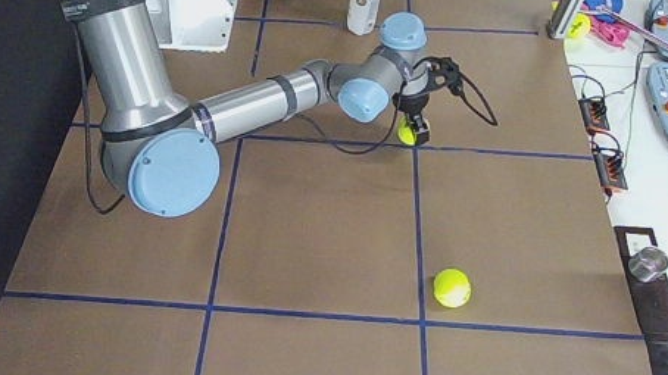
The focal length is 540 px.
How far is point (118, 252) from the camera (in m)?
1.091
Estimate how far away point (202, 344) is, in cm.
98.5
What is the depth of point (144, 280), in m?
1.057
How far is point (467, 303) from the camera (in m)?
1.024
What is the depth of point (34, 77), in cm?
125.7
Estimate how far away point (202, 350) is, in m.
0.979
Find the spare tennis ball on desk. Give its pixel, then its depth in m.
(581, 25), 1.550 m
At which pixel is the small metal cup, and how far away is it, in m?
(646, 263), 1.083 m
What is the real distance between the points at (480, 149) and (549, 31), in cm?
44.4
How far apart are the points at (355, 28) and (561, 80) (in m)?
0.533
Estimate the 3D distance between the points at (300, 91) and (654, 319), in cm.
80.7
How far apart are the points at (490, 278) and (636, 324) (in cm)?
27.0
